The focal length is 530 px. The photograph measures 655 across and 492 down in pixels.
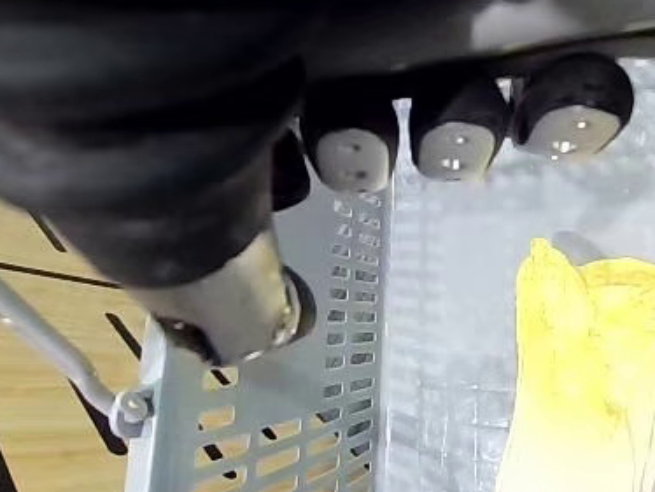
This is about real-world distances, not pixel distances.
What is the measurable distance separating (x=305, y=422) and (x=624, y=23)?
257mm

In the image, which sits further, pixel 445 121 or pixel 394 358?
pixel 394 358

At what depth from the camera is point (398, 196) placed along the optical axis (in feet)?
1.148

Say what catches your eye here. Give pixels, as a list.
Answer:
- yellow cabbage (608, 394)

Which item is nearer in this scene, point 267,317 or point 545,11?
point 545,11

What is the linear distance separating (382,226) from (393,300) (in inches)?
1.98

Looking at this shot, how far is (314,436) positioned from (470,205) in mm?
165

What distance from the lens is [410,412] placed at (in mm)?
342

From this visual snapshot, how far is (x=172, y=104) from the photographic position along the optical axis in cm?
6.0

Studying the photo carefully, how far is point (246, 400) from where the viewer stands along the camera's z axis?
247 mm

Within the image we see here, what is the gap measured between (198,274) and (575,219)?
275 mm

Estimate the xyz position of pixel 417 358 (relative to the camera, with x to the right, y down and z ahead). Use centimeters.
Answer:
(5.9, 7.2, 34.4)

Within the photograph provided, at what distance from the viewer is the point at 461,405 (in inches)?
12.87

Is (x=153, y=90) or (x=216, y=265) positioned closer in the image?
(x=153, y=90)

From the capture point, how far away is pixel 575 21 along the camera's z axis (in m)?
0.067

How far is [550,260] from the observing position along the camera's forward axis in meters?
0.262

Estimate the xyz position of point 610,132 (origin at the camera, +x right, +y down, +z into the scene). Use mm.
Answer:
(45, -18, 81)

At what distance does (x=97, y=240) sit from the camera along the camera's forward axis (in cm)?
7.4
